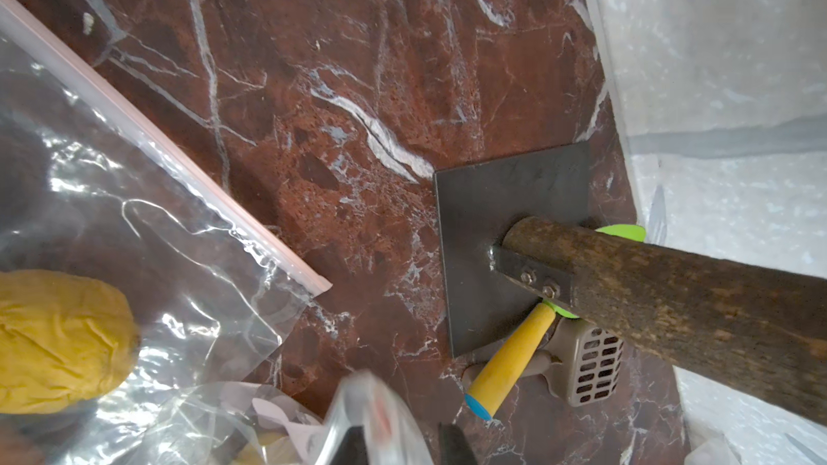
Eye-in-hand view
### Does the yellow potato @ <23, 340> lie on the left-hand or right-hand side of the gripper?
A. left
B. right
A.

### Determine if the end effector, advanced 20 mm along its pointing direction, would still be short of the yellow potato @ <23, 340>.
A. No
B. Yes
B.

